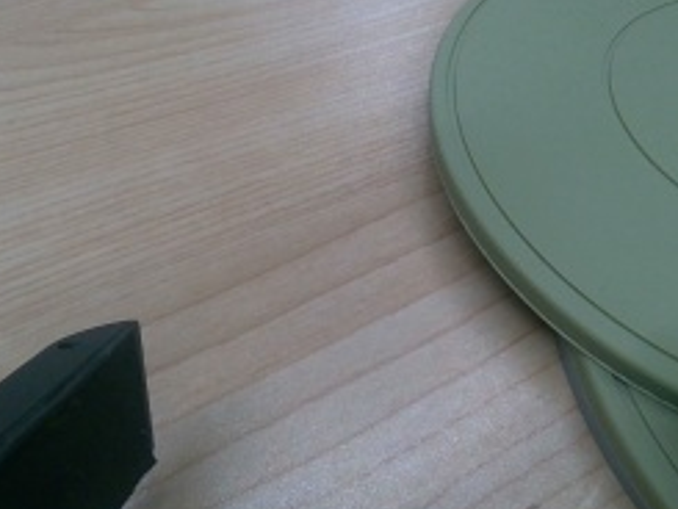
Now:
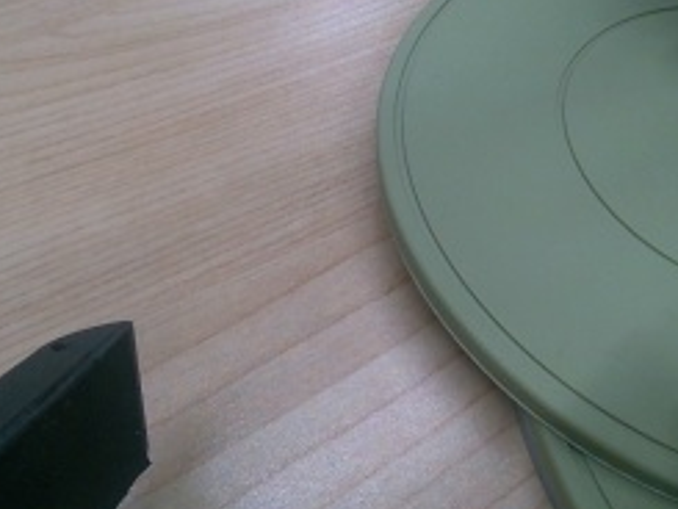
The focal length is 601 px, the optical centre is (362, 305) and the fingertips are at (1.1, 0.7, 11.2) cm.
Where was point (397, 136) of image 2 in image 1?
[450, 104]
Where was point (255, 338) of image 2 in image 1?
[311, 273]
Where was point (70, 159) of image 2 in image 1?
[147, 113]
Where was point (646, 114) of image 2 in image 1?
out of view
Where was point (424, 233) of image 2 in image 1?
[478, 188]
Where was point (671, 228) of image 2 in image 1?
out of view
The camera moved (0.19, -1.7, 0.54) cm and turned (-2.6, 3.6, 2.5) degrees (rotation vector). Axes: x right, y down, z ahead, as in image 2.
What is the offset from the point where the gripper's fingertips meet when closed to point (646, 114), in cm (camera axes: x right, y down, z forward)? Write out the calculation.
In image 1: out of view, so can't triangulate
Depth ≈ 12.3 cm
Right of the camera = (x - centre x) · depth / focal length = (646 - 362) · 12.3 / 601 = 5.8 cm
Down from the camera = (y - centre y) · depth / focal length = (114 - 305) · 12.3 / 601 = -3.9 cm
Offset = (right, down, depth) - fingertips = (5.8, -3.9, 12.3) - (1.1, 0.7, 11.2) = (4.7, -4.6, 1.1) cm
Between the fingers? no
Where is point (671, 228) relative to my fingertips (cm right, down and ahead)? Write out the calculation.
In image 1: out of view, so can't triangulate
Depth ≈ 10.6 cm
Right of the camera = (x - centre x) · depth / focal length = (671 - 362) · 10.6 / 601 = 5.4 cm
Down from the camera = (y - centre y) · depth / focal length = (228 - 305) · 10.6 / 601 = -1.4 cm
Offset = (right, down, depth) - fingertips = (5.4, -1.4, 10.6) - (1.1, 0.7, 11.2) = (4.3, -2.1, -0.6) cm
Between the fingers? no
